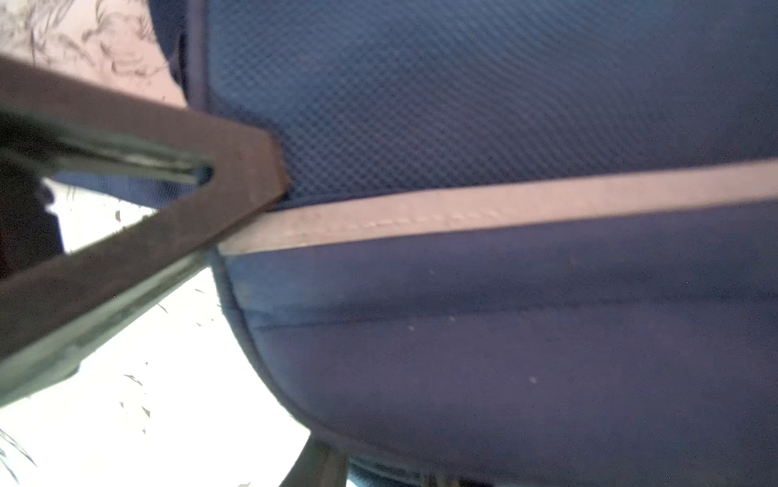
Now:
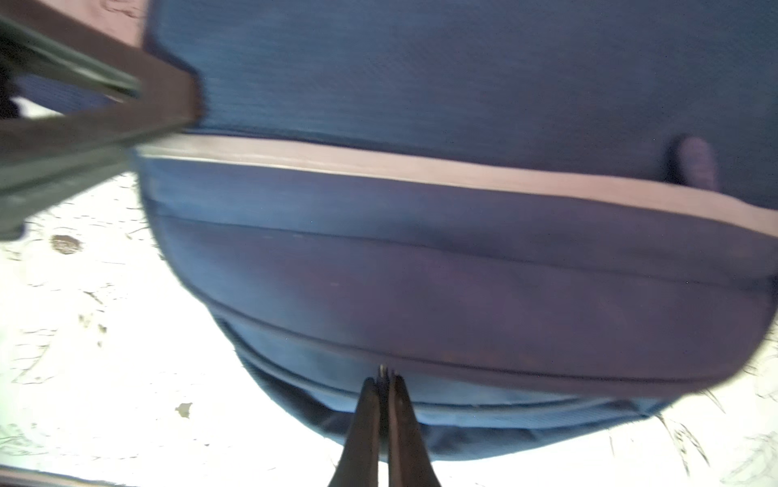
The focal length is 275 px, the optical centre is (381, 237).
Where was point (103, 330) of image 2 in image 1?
[147, 413]
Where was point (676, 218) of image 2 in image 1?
out of view
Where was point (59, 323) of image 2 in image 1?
[100, 412]
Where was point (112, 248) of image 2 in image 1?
[147, 322]
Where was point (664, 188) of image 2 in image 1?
out of view
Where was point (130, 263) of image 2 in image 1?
[168, 335]
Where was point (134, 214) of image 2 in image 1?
hidden
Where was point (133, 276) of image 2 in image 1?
[172, 349]
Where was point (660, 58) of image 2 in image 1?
out of view
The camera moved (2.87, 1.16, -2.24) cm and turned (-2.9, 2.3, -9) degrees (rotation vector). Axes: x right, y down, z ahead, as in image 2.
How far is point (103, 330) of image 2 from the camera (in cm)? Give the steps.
In image 1: (147, 413)
Lens distortion: small, but non-square pixels can throw off triangulation
Estimated depth: about 22.0 cm
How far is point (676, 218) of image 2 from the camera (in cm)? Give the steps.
In image 1: out of view, so can't triangulate
Estimated depth: about 8.9 cm
